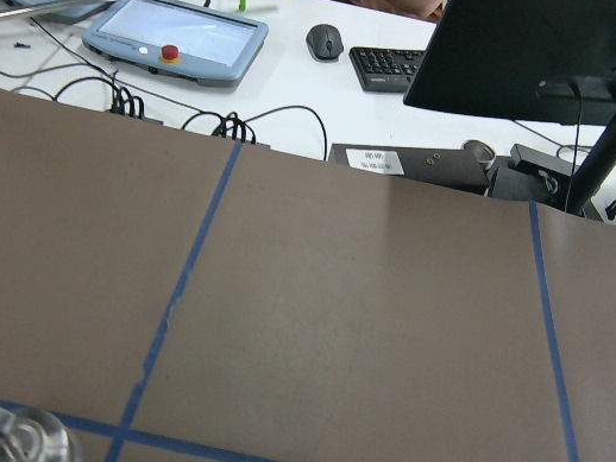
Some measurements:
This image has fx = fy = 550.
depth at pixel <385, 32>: 121.0 centimeters.
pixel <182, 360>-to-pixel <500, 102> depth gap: 27.3 centimeters.
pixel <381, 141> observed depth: 94.9 centimeters.
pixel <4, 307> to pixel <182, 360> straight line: 17.7 centimeters.
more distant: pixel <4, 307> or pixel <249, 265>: Pixel <249, 265>.
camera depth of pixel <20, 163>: 63.8 centimeters.
